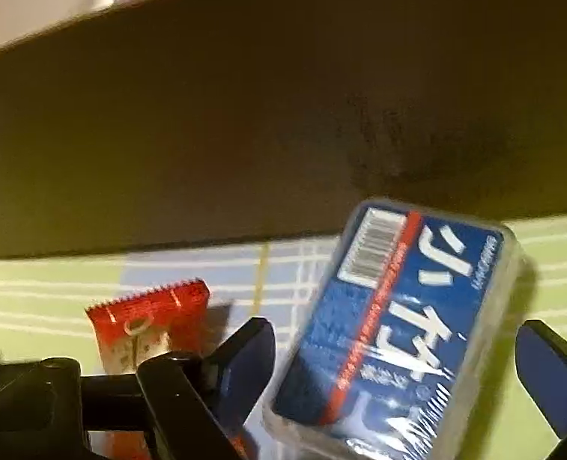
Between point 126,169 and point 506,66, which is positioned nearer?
point 506,66

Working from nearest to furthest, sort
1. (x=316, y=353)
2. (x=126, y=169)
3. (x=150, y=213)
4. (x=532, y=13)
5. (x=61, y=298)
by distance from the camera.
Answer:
1. (x=532, y=13)
2. (x=316, y=353)
3. (x=126, y=169)
4. (x=150, y=213)
5. (x=61, y=298)

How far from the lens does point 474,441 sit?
15.8cm

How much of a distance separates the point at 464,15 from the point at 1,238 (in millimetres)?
236

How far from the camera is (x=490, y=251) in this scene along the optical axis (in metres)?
0.131

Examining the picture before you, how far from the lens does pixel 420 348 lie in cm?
12.4

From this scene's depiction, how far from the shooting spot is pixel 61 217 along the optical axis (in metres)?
0.224

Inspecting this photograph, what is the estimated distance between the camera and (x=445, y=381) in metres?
0.119

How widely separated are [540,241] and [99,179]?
0.158m

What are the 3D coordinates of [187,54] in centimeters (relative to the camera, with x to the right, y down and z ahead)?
(-2.5, -4.3, 13.6)

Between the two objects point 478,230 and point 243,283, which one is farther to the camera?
point 243,283

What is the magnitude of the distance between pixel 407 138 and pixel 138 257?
0.457 ft

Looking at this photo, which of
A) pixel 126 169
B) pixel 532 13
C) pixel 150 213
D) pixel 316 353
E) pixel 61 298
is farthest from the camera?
pixel 61 298

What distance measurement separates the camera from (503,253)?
13.2 cm

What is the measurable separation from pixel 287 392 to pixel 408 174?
79 millimetres

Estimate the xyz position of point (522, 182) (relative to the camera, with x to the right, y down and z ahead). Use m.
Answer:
(0.076, -0.015, 0.168)

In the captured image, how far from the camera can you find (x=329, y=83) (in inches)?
5.47

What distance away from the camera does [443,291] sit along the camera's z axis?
129 millimetres

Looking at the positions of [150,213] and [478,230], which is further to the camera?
[150,213]

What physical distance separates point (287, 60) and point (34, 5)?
0.291 m

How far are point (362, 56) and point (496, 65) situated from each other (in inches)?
1.31

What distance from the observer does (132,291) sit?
0.775ft

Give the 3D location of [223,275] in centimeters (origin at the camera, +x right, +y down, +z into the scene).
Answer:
(-2.4, 1.8, 22.4)
